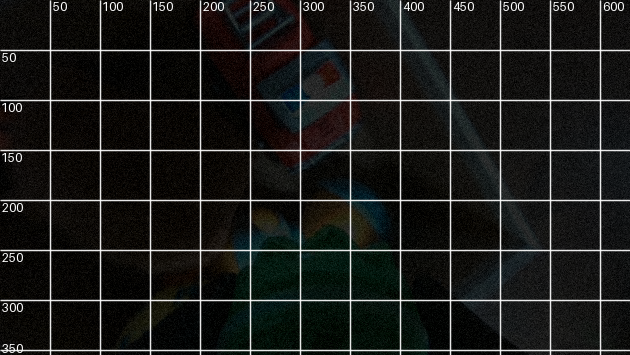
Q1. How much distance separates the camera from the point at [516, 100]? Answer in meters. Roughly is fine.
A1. The camera is 0.25 metres from the point at [516, 100].

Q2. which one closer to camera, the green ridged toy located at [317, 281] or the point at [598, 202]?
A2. The green ridged toy located at [317, 281].

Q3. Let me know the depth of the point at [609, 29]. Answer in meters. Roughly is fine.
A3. Its depth is about 0.26 metres.

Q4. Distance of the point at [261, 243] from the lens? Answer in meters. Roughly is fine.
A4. Somewhere near 0.16 metres.

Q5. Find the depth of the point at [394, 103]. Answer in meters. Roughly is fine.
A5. The point at [394, 103] sits about 0.16 metres away.

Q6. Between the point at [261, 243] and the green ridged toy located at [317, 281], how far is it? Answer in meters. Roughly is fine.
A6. My estimate is 0.09 metres.

